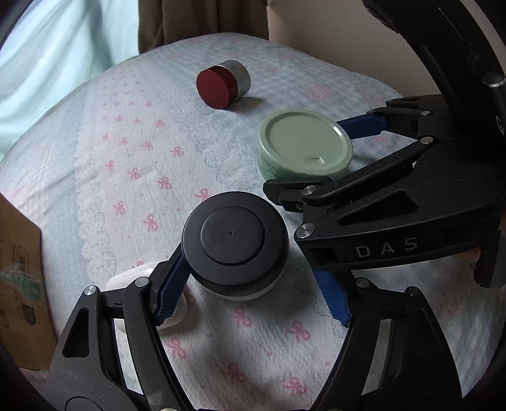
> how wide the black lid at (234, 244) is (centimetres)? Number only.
4.6
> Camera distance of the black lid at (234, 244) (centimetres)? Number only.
8.2
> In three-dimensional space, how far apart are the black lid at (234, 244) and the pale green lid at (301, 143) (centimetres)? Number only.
8.0
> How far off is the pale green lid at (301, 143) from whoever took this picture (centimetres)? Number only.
12.4
